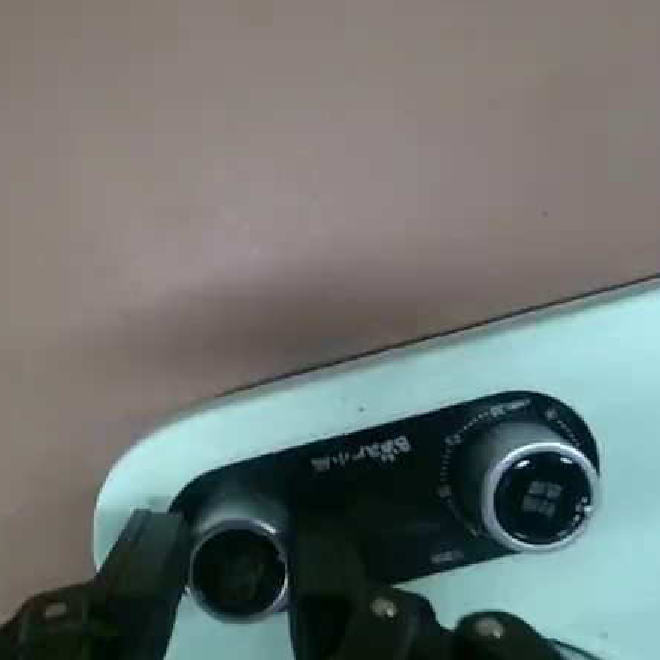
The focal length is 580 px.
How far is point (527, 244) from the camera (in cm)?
22.0
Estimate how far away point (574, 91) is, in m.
0.212
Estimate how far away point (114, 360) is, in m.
0.229
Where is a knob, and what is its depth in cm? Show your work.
Location: (527, 487)
Endpoints: (488, 532), (565, 439)
Apparent span = sqrt((565 - 488)^2 + (532 - 439)^2) = 121 px
True span: about 3.2 cm
Depth = focal length * true span / apparent span = 580 * 3.2 / 121 = 15.3 cm
